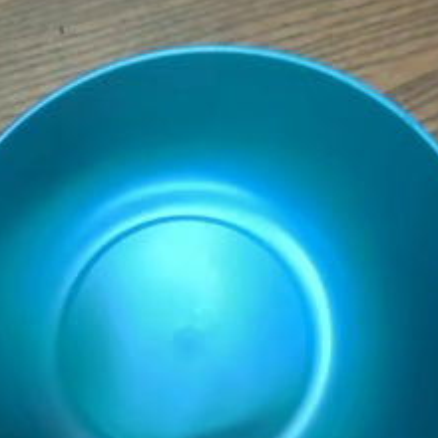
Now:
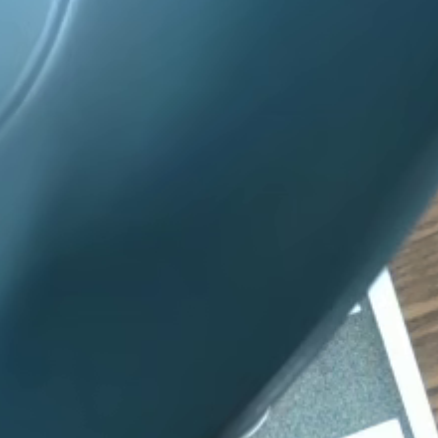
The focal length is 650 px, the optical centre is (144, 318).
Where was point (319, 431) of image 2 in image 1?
out of view
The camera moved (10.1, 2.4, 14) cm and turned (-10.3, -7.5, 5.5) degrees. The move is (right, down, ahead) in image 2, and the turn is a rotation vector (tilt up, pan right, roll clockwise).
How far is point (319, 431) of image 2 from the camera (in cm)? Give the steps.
Match in image 1: out of view, so can't triangulate
Depth ≈ 12.7 cm
